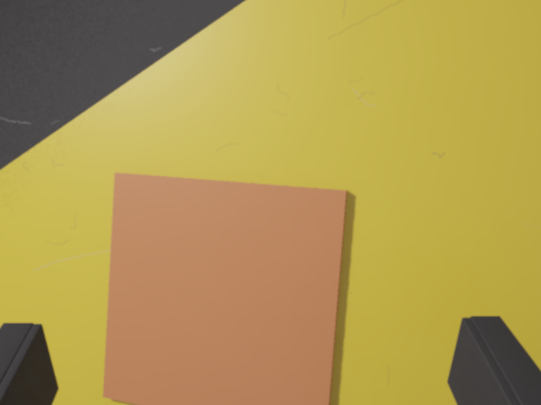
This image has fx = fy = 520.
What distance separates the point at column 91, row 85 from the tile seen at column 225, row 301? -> 11.7 centimeters
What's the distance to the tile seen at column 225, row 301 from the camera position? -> 21.8 centimeters
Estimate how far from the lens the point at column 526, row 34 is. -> 18.6 centimeters
